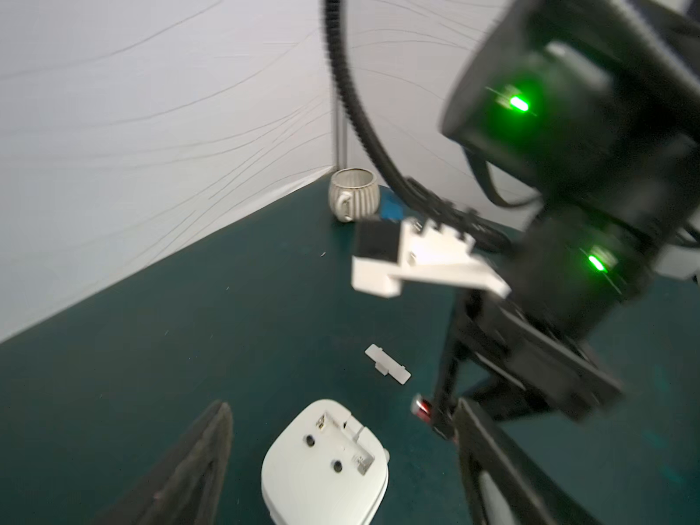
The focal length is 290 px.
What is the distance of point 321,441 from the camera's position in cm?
24.8

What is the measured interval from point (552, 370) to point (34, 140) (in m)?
0.56

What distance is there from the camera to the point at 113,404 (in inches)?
12.27

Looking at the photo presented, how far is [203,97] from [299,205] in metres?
0.26

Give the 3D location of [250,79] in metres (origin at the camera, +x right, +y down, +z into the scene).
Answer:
(-0.193, -0.333, 0.556)

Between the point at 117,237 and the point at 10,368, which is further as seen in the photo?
the point at 117,237

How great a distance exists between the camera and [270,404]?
31.4 centimetres

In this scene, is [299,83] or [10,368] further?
[299,83]

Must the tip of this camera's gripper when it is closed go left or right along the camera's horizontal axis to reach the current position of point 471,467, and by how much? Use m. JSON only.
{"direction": "right", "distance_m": 0.037}

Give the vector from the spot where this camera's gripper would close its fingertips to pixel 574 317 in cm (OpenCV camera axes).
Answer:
(10.6, -2.4, 4.3)

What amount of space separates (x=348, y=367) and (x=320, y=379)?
3.5 cm

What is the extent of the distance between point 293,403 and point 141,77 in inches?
18.82

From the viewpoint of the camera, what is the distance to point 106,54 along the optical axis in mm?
377

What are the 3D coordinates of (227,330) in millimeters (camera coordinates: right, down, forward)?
(-164, 85, 388)

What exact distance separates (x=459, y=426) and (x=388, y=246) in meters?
0.09

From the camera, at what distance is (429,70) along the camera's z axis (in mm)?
585

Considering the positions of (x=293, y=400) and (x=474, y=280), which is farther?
(x=293, y=400)

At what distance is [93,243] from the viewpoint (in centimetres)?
43.0

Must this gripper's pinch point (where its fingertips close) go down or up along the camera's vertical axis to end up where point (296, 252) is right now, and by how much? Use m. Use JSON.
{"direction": "up", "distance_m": 0.066}

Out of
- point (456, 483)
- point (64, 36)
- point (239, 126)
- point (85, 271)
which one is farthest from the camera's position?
point (239, 126)

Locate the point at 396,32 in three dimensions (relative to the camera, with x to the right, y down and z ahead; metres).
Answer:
(0.094, -0.446, 0.597)

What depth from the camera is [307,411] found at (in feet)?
0.88

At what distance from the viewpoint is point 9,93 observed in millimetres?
322

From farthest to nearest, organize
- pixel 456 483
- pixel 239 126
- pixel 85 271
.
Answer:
pixel 239 126 > pixel 85 271 > pixel 456 483

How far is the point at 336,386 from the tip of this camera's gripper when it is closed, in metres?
0.25

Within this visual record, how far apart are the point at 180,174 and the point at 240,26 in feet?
0.89

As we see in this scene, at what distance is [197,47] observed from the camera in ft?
1.52
